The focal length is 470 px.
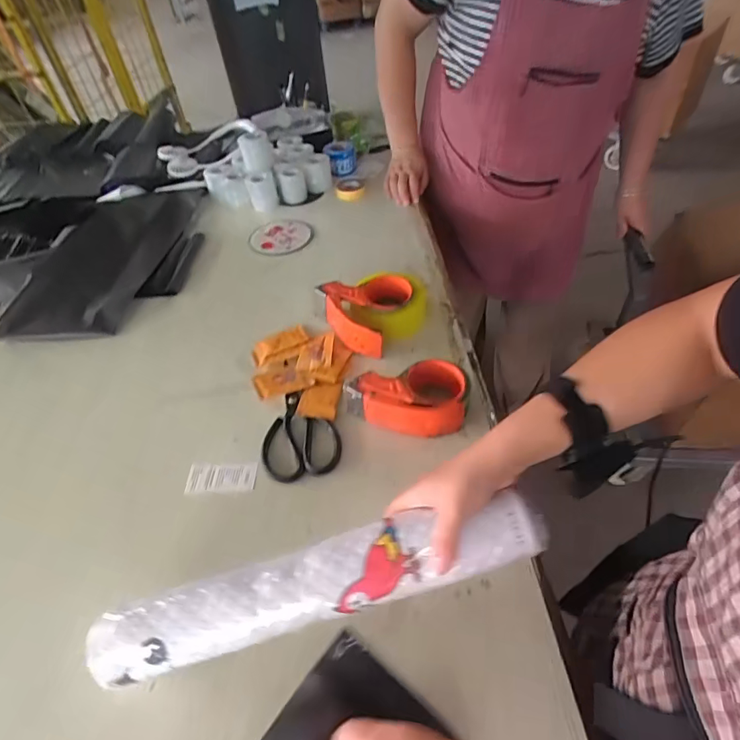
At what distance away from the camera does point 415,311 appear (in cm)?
76.0

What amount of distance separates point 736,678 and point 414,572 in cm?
22.4

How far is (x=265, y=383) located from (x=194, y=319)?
24.8 centimetres

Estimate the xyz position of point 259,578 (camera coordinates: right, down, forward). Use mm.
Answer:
(-100, 190, 427)

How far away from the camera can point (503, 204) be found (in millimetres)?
1049

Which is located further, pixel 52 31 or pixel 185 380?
pixel 52 31

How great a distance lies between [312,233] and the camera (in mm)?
1013

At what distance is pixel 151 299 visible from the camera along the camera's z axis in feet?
2.887

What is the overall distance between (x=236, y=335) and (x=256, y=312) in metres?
0.064

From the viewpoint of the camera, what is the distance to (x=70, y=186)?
1359 mm

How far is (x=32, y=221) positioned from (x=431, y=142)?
0.957m

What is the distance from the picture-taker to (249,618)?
1.354ft

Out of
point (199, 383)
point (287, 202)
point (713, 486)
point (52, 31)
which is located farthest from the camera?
point (52, 31)

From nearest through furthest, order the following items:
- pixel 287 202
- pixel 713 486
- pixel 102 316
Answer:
pixel 713 486 → pixel 102 316 → pixel 287 202

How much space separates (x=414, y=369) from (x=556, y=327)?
1.133 m

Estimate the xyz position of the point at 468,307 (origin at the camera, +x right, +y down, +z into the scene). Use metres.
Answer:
(0.309, -0.195, 1.465)

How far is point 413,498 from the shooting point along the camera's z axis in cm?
44.7

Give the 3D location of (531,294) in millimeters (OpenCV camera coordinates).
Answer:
(487, -229, 1420)

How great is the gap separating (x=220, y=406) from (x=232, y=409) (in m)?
0.024

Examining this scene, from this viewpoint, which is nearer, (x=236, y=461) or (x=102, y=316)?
(x=236, y=461)

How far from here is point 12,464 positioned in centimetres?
64.9

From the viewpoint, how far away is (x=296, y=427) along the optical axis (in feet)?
2.134

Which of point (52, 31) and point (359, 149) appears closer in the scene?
point (359, 149)
